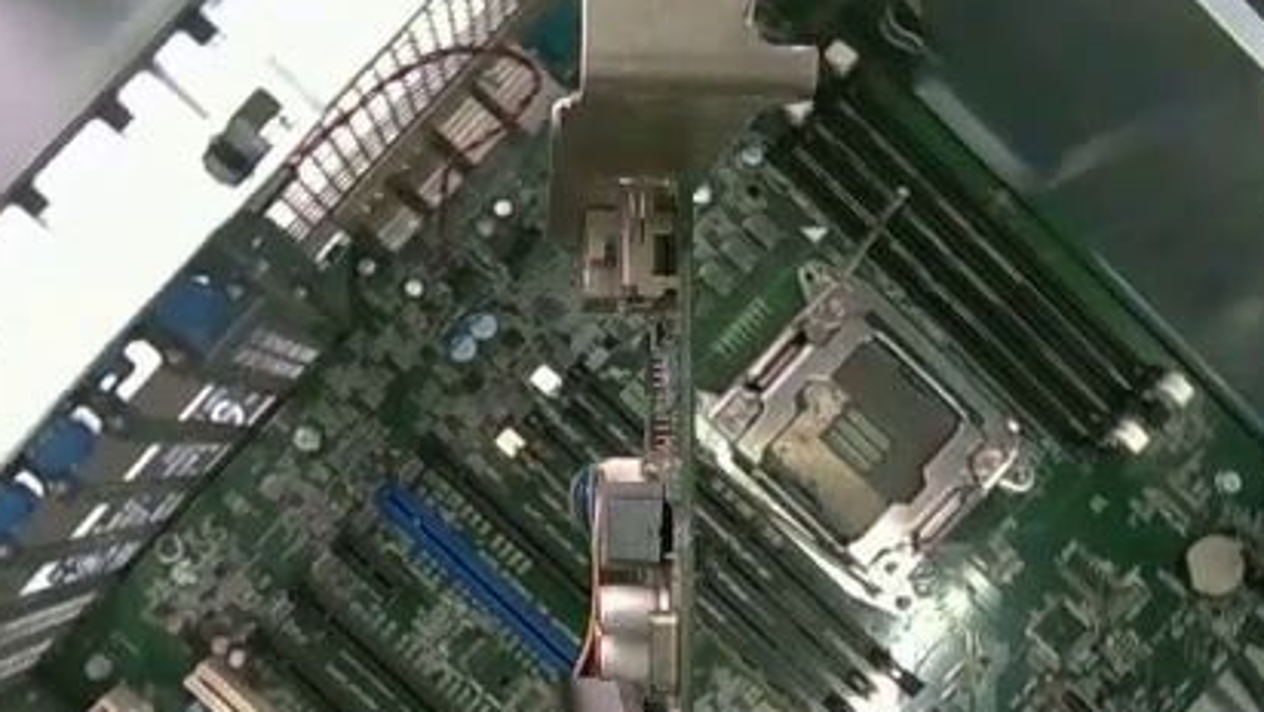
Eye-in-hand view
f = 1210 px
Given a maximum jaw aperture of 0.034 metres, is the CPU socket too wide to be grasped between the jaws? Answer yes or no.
yes

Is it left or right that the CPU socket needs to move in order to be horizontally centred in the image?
left

